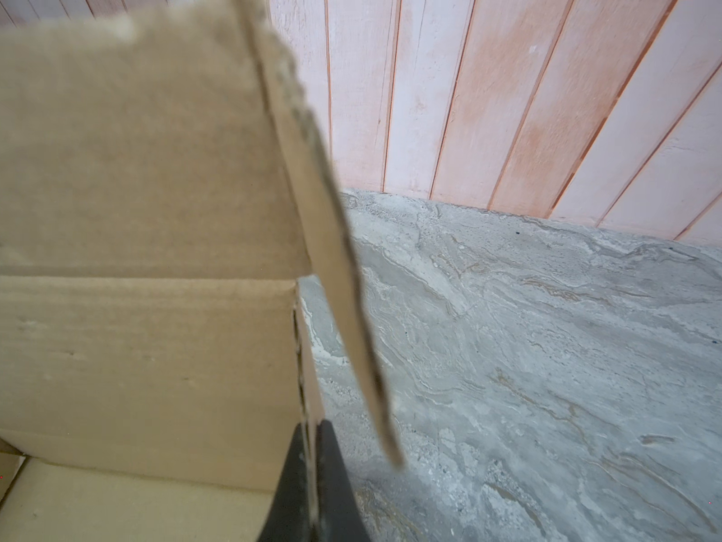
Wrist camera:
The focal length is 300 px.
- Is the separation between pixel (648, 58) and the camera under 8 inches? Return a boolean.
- false
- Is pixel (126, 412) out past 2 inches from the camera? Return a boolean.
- true
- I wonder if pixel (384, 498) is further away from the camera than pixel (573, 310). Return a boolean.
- false
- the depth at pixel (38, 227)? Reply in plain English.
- Close to 2.1 inches.
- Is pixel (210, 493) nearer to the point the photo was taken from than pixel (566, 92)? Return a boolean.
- true
